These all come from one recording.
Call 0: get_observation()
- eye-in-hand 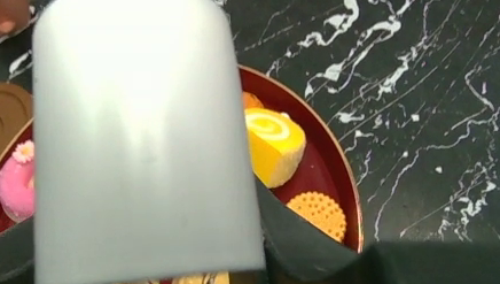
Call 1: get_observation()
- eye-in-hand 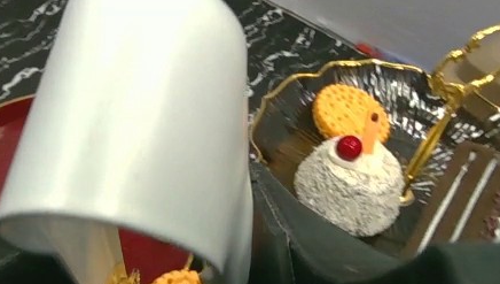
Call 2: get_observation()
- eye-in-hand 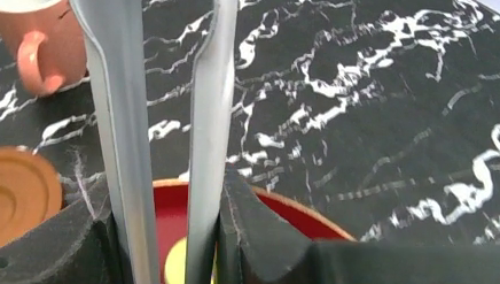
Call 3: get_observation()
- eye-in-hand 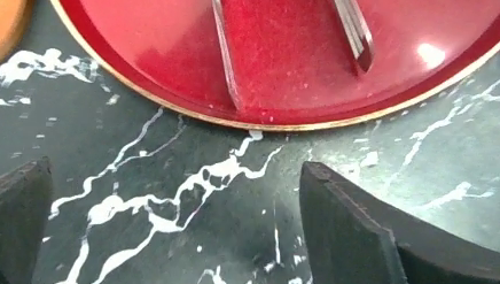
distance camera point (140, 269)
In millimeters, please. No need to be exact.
I'd estimate 270 millimeters.
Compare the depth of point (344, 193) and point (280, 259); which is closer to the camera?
point (344, 193)
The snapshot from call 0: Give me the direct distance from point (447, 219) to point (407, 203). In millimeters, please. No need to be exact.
About 29 millimeters, straight-line.
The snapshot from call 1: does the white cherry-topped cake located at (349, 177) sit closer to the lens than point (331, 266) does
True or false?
False
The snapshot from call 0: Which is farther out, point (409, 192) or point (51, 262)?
Point (409, 192), I'd say.
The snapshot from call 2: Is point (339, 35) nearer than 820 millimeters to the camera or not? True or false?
True
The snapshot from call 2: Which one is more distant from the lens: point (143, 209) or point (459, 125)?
That's point (459, 125).
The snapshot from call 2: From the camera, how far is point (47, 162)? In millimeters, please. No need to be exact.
Approximately 371 millimeters.
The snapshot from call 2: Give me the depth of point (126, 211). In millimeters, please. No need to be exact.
95 millimeters, roughly.
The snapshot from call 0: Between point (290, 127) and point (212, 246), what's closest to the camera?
Point (212, 246) is in front.
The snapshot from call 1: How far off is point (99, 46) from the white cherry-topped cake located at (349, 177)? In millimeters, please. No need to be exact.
~189 millimeters
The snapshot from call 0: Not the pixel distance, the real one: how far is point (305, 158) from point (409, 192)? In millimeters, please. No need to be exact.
It's about 82 millimeters.
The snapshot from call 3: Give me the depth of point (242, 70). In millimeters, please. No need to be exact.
The depth is 278 millimeters.
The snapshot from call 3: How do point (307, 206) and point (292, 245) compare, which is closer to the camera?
The closer one is point (307, 206).
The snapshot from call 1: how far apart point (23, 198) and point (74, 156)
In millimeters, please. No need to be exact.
Estimated: 10 millimeters.
